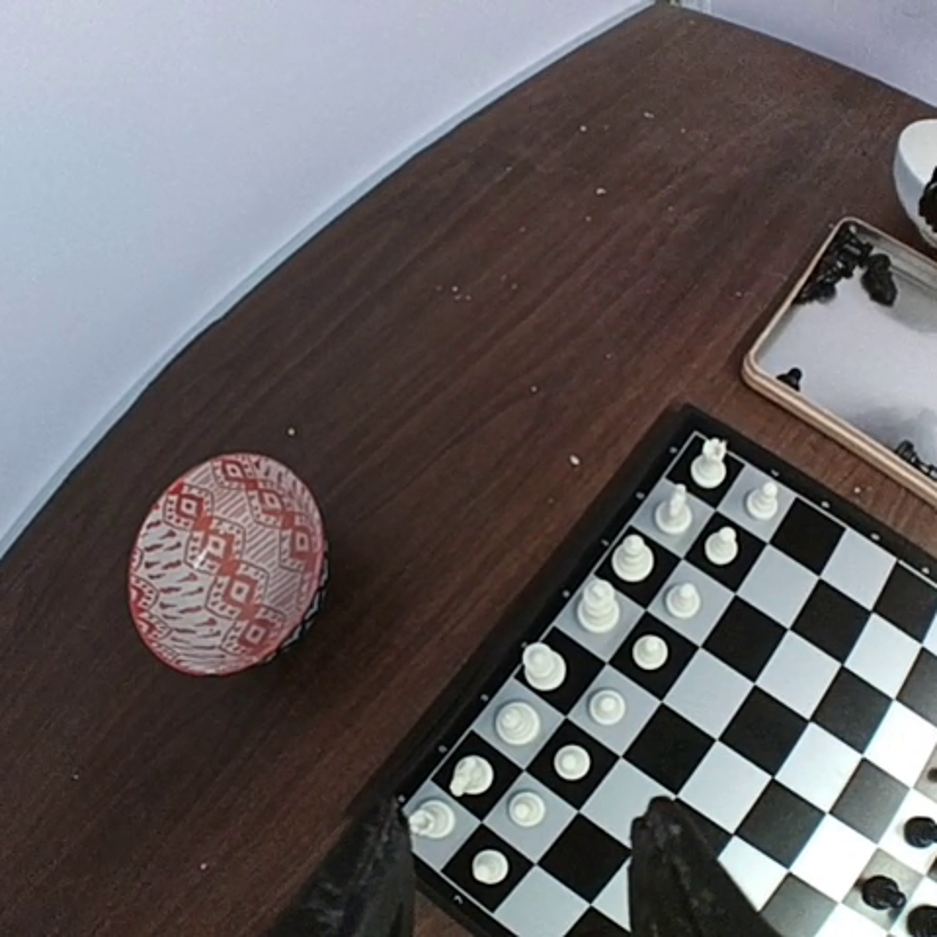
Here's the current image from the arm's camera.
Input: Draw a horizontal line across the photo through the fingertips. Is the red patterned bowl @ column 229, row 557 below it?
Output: no
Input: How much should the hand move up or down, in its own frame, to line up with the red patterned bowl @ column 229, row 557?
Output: 9.6 cm down
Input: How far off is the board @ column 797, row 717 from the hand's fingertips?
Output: ~22.8 cm
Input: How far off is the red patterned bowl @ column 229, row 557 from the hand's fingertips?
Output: ~30.9 cm
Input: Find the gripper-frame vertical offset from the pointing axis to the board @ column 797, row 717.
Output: 12.3 cm down
